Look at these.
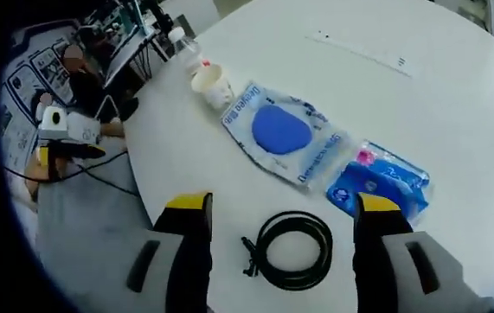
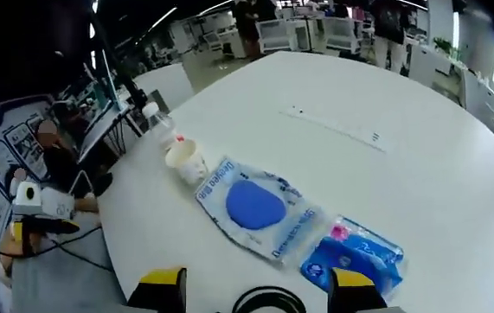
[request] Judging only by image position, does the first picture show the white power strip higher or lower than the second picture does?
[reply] higher
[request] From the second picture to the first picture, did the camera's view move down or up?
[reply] down
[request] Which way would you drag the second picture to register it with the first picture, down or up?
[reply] up
